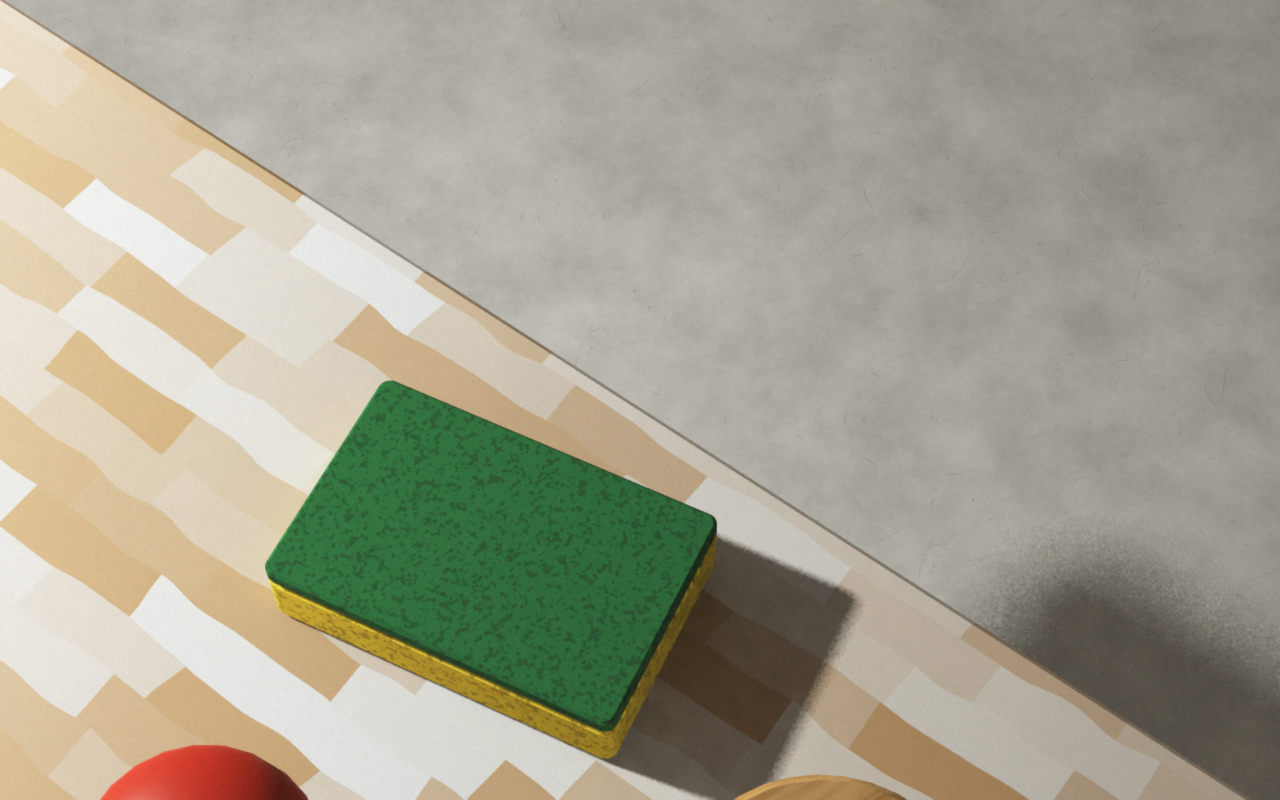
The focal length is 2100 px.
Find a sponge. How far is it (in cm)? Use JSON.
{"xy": [495, 566], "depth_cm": 57.1}
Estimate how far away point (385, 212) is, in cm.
156.2
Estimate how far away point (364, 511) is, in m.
0.58
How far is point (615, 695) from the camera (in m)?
0.55
